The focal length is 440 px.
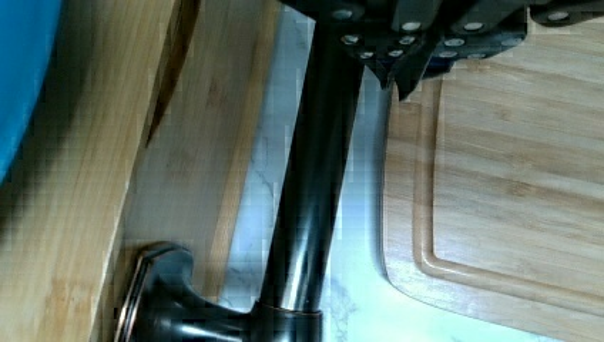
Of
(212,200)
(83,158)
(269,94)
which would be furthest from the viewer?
(269,94)

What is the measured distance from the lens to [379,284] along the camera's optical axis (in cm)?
23.6

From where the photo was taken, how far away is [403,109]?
0.240 meters

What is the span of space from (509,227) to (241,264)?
0.470ft

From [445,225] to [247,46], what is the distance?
13.8 cm

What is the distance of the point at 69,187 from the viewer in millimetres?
120

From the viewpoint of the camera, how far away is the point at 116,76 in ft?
0.404

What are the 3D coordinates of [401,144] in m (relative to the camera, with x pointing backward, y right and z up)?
(-0.237, 0.050, 0.012)

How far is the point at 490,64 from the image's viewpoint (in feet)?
0.790

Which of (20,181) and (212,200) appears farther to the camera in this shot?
(212,200)

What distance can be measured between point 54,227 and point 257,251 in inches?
5.23

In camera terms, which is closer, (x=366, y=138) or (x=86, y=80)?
(x=86, y=80)

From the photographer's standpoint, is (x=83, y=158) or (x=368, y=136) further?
(x=368, y=136)

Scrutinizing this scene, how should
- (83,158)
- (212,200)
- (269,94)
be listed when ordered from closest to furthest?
(83,158) → (212,200) → (269,94)

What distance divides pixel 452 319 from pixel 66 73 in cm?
20.7

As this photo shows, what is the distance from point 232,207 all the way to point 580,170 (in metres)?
0.183

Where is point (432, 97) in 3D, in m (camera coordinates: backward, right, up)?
(-0.240, 0.067, 0.037)

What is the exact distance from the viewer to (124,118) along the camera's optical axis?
12.2cm

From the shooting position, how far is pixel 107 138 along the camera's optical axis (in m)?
0.121

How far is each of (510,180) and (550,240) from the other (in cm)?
3.6

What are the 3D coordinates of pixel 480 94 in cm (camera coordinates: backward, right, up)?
(-23.9, 9.3, 3.9)

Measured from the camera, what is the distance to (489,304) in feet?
0.736

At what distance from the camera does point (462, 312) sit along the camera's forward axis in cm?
22.5
